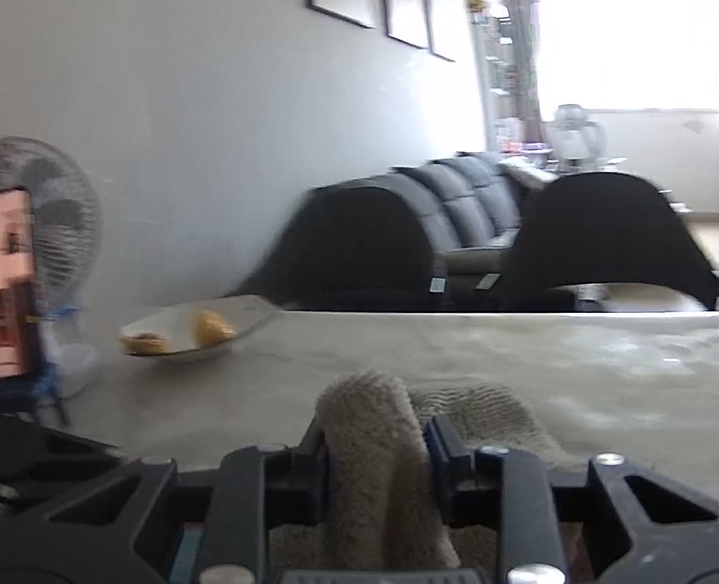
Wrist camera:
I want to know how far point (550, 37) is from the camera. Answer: Around 3.918 m
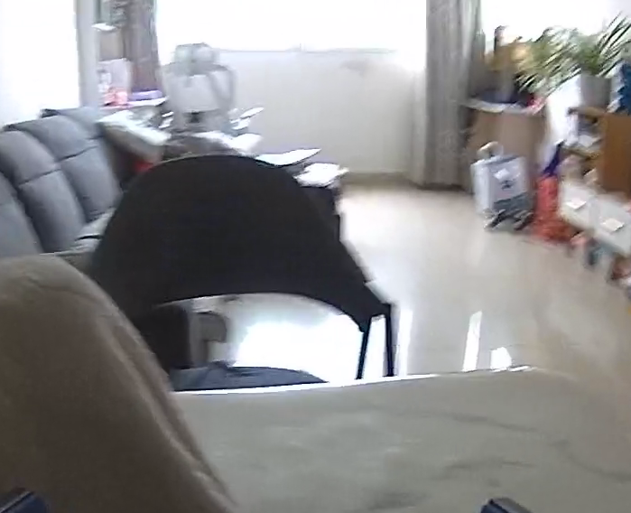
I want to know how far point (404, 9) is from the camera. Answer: Around 4.120 m
